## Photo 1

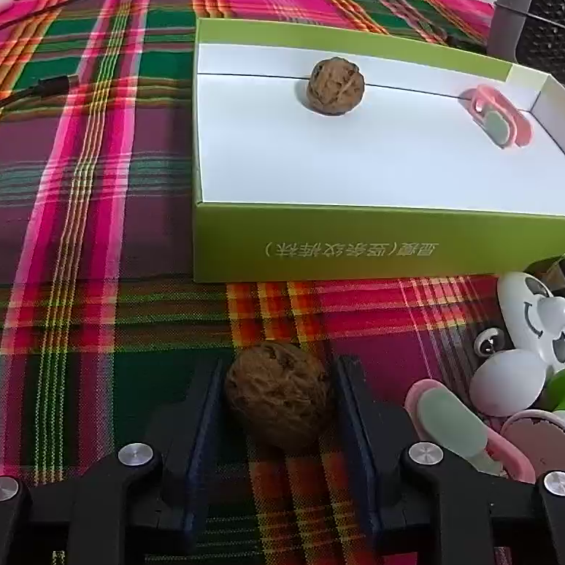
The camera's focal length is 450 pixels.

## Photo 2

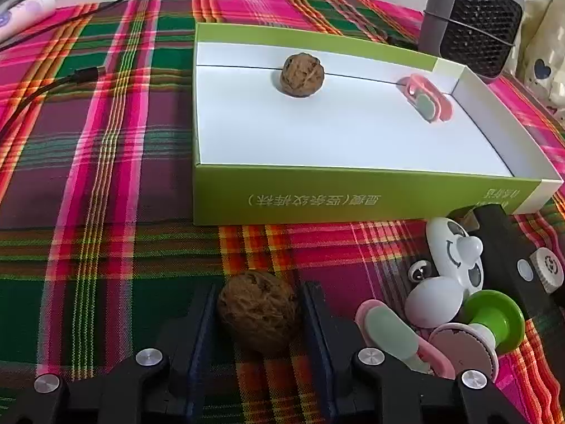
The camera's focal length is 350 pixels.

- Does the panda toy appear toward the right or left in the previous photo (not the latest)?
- Right.
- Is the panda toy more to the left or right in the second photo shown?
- Right.
